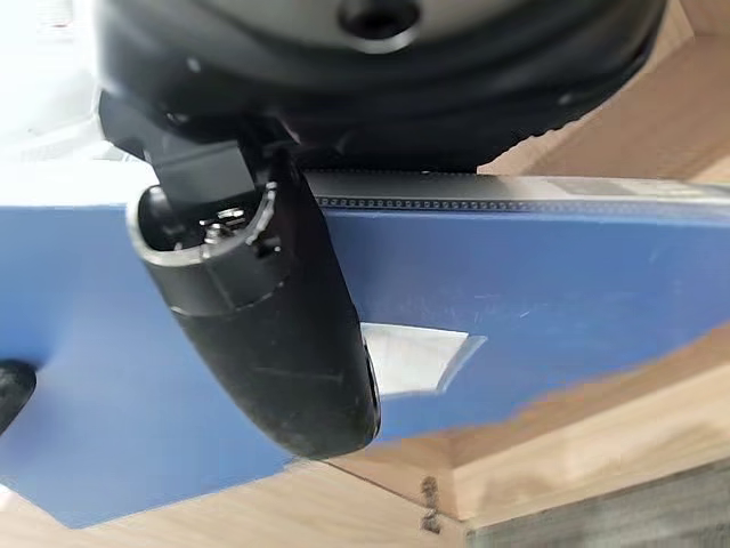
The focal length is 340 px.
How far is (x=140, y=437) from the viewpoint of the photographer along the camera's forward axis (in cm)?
15.4

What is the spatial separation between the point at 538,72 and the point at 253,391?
0.068m

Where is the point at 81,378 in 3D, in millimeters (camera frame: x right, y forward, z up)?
(-100, 122, -33)

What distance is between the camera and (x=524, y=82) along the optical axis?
0.143 ft

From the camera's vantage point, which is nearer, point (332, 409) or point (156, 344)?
point (332, 409)

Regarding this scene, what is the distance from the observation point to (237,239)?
51mm

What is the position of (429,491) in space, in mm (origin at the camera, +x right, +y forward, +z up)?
(114, 604, -360)

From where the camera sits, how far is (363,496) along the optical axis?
23.26 inches

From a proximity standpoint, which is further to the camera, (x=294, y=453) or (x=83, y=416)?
(x=83, y=416)

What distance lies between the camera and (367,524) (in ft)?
1.870

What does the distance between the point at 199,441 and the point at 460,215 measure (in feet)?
0.499

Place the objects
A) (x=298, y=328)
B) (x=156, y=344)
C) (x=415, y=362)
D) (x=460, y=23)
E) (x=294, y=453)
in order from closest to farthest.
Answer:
(x=460, y=23), (x=298, y=328), (x=294, y=453), (x=156, y=344), (x=415, y=362)

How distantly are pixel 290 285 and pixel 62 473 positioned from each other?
202 millimetres

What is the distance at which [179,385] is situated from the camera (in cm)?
13.0

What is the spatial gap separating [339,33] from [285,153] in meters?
0.021

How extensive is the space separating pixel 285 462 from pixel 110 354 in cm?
10.4

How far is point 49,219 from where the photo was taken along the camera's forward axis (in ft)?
0.246

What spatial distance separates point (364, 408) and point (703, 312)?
153 mm

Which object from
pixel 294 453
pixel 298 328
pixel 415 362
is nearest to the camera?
pixel 298 328

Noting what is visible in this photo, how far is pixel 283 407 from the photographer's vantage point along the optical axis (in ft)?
0.231

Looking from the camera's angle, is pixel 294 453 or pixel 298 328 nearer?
pixel 298 328

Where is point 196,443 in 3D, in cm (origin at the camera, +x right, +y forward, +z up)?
(-7.8, 16.0, -7.3)

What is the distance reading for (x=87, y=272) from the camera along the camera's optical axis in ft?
0.302
